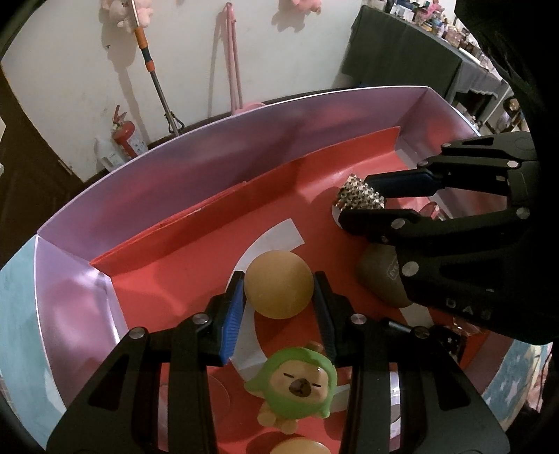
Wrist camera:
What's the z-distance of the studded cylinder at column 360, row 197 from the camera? 12.8 cm
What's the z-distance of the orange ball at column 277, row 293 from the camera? 10.8 cm
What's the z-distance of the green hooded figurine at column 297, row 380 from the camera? 7.9 cm
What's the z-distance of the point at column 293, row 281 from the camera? 11.2 cm
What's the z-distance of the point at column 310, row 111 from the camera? 11.0 cm
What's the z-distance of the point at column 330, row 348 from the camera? 7.1 cm
